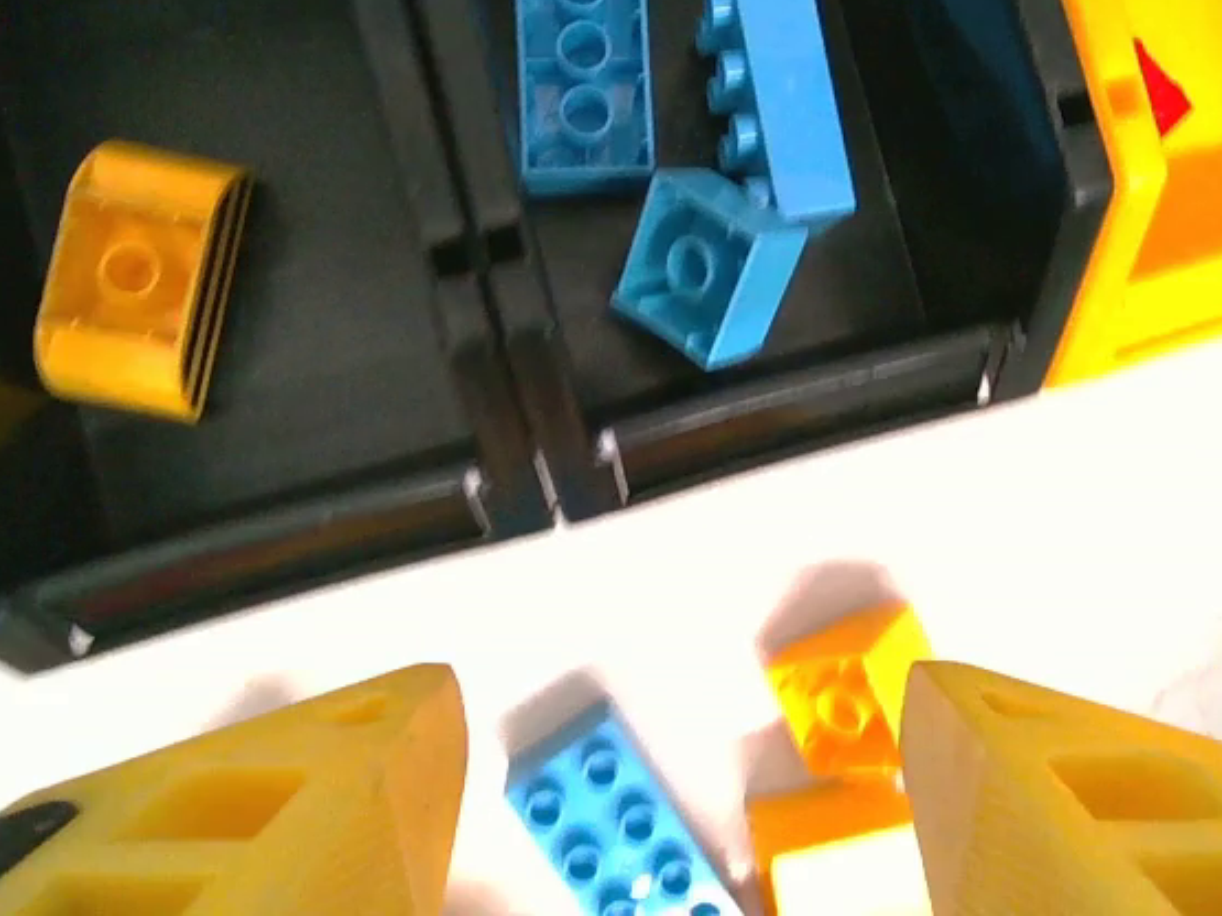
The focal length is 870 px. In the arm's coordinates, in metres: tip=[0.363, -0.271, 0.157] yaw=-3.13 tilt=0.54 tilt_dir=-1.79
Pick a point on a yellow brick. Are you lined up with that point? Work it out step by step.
Yellow brick: pixel (139, 280)
Going straight down, the gripper lands at: (613, 558)
Gap right in the picture ≈ -0.109 m
Gap up in the picture ≈ 0.069 m
Picture right, in the arm's axes = (cos(yaw), sin(yaw)) = (cos(-3.13), sin(-3.13)) = (-1.000, -0.012)
Picture up, in the arm's axes = (-sin(yaw), cos(yaw)) = (0.012, -1.000)
Move = gap right * picture right + gap up * picture up = -0.109 * (-1.000, -0.012) + 0.069 * (0.012, -1.000) = (0.110, -0.068) m
Goal = tip + move = (0.363, -0.271) + (0.110, -0.068) = (0.473, -0.339) m
Length of the move = sqrt(0.110^2 + (-0.068)^2) = 0.129 m
Lined up (within 0.02 m)? 0.129 >= 0.02, so no
